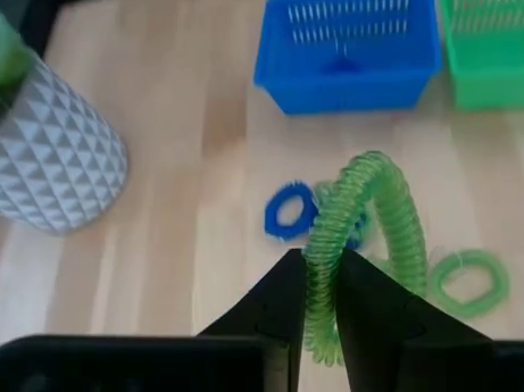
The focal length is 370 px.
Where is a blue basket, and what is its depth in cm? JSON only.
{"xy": [348, 58], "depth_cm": 37.5}
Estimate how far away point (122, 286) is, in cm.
32.6
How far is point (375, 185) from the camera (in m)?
0.10
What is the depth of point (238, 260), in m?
0.31
